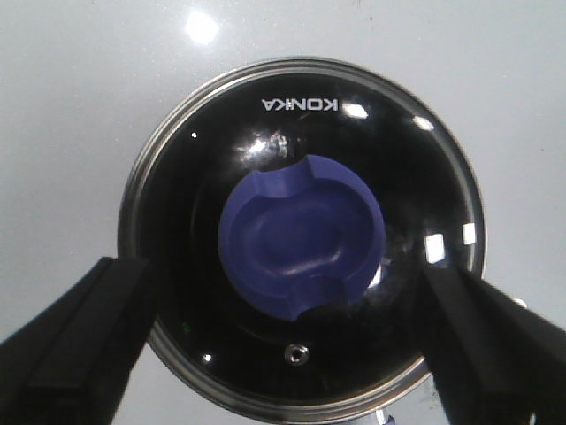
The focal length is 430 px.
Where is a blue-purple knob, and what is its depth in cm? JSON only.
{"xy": [302, 230], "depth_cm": 16.2}
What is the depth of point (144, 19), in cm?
30.9
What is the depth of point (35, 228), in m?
0.30
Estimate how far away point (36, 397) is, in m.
0.07
